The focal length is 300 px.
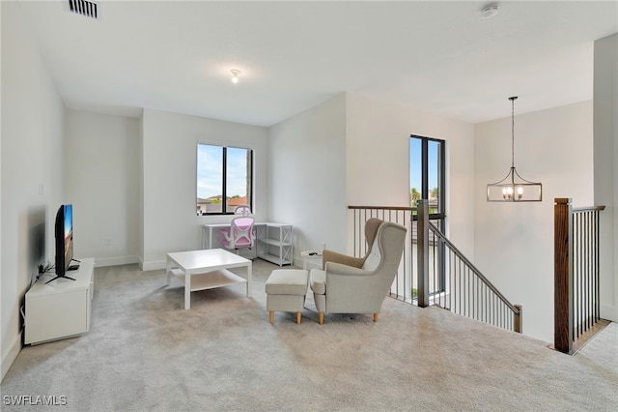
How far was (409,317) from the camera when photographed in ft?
9.87

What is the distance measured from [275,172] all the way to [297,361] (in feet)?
14.3

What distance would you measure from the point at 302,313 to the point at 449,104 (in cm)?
406

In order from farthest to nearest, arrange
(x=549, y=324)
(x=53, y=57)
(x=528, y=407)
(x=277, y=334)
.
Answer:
(x=549, y=324), (x=53, y=57), (x=277, y=334), (x=528, y=407)

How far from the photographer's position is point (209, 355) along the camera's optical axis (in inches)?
89.6

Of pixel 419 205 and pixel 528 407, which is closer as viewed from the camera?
pixel 528 407

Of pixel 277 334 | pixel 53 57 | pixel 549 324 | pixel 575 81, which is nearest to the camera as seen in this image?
pixel 277 334

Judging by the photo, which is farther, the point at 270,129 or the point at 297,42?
the point at 270,129

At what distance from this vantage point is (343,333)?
2.66m

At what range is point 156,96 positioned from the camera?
14.6ft

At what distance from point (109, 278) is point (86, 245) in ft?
3.87

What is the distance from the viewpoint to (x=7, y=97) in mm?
2123

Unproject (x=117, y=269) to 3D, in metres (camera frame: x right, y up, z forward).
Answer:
(-3.20, -1.06, 5.09)

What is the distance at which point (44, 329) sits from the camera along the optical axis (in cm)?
242

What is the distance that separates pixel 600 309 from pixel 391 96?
3468 mm

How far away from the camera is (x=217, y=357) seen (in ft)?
7.38

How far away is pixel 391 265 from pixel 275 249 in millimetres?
3481

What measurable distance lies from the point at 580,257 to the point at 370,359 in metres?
2.20

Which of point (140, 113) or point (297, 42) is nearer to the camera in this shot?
point (297, 42)

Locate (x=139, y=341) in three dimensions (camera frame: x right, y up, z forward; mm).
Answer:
(-1391, -1114, 2502)

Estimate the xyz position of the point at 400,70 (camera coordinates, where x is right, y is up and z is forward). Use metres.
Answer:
(1.09, 1.62, 3.63)

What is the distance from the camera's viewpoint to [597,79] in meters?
2.96

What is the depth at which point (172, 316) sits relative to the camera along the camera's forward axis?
9.98 feet
